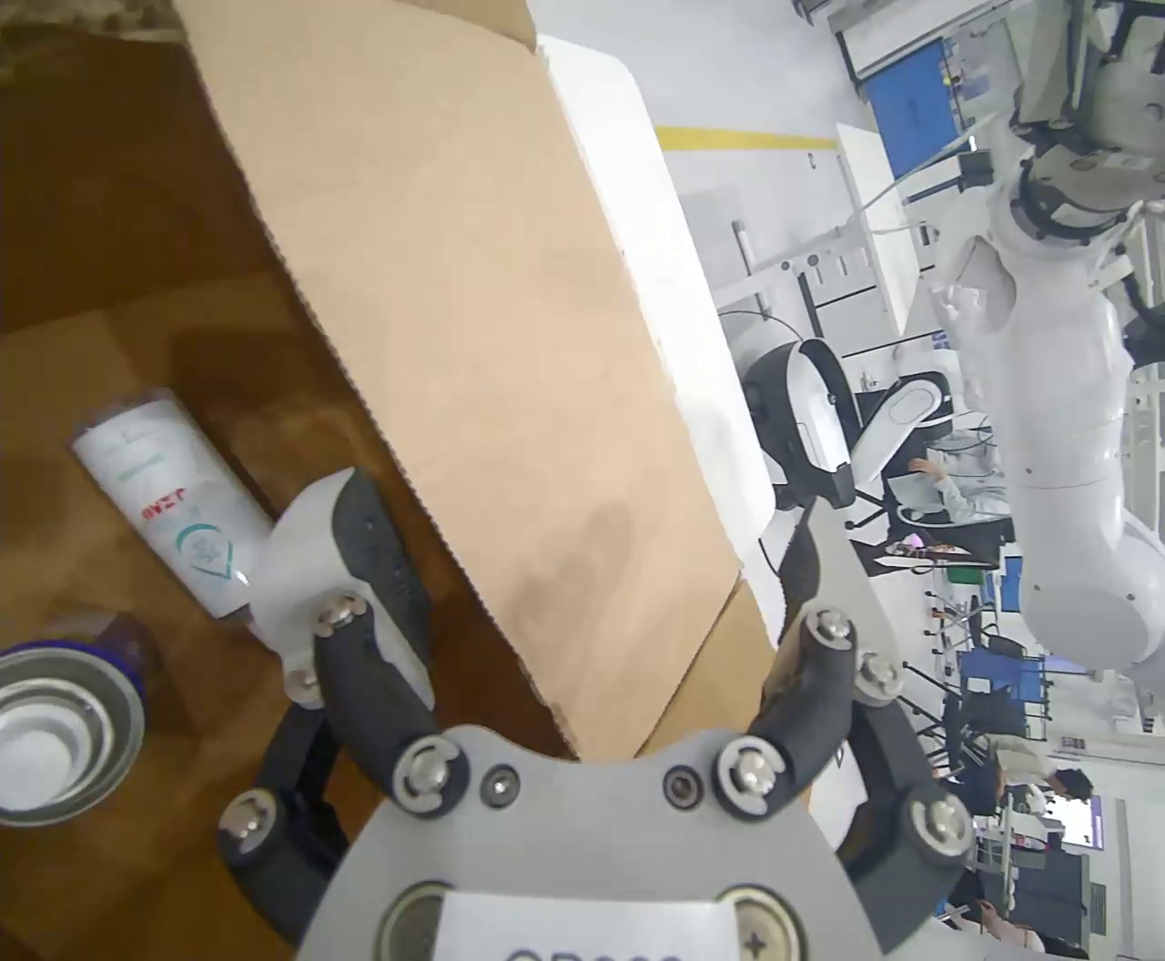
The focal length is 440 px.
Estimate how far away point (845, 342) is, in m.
2.458
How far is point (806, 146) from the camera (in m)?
2.861
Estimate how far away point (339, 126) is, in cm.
9.8
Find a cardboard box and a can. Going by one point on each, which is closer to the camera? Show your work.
Cardboard box: at (419, 188), depth: about 11.2 cm
Can: at (147, 455), depth: about 15.2 cm
Depths: 11.2 < 15.2
Answer: cardboard box
